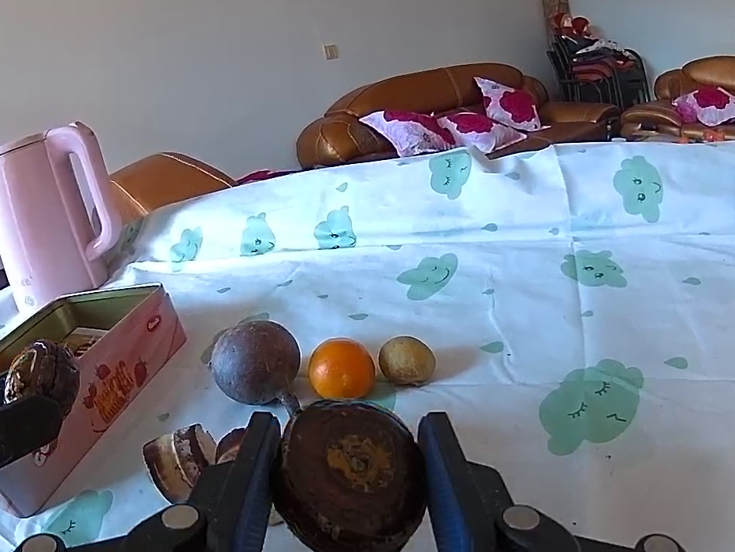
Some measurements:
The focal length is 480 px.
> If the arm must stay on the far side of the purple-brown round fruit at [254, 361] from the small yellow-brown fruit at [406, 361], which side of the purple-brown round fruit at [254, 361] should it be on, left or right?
left
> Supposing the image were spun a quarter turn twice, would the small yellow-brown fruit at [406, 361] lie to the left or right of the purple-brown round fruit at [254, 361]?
left
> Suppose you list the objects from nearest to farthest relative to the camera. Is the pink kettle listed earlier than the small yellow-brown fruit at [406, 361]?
no
